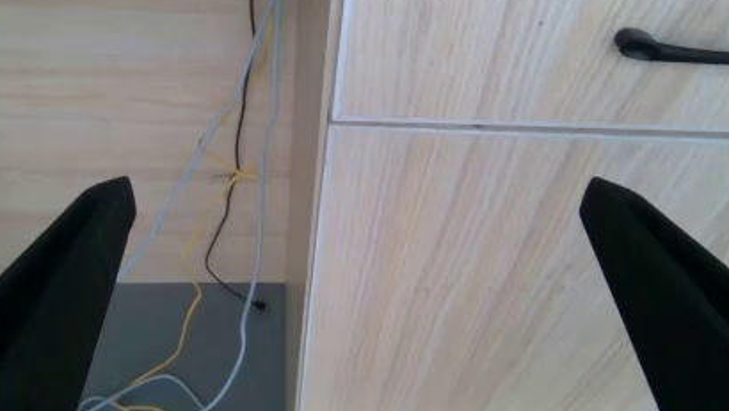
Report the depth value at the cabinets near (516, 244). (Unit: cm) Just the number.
46.6

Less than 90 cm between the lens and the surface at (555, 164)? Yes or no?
Yes

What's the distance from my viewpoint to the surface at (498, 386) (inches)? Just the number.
24.5

